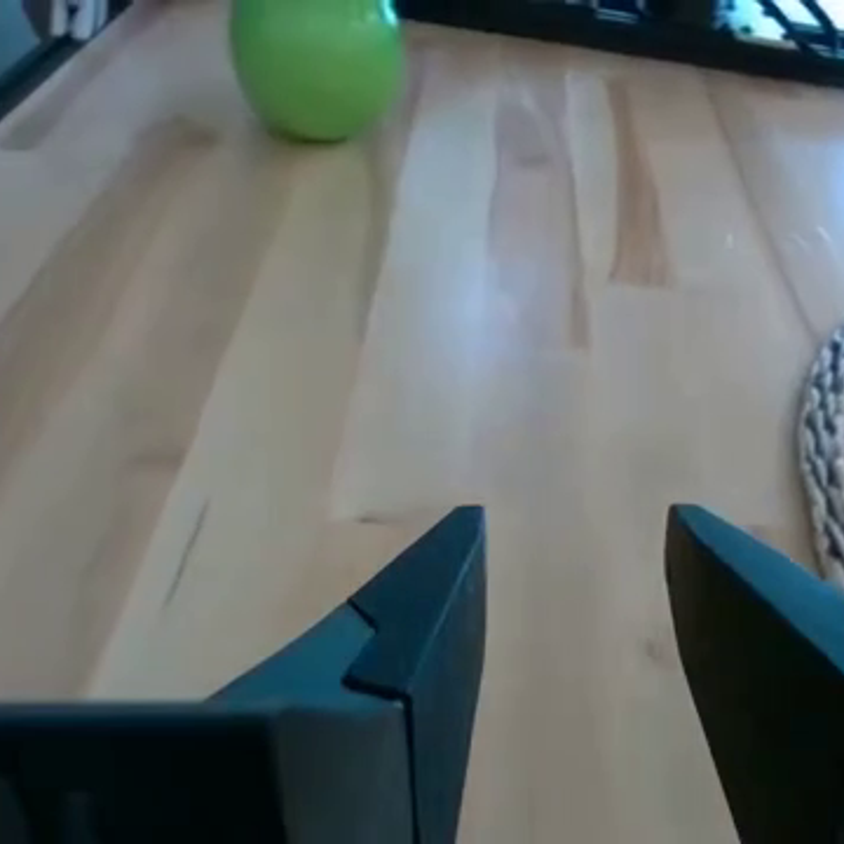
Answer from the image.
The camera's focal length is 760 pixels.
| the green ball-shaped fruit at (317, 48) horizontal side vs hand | left |
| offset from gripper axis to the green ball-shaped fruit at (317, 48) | left 10.5 centimetres, up 9.5 centimetres |
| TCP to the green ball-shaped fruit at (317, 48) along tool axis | 28.1 centimetres |
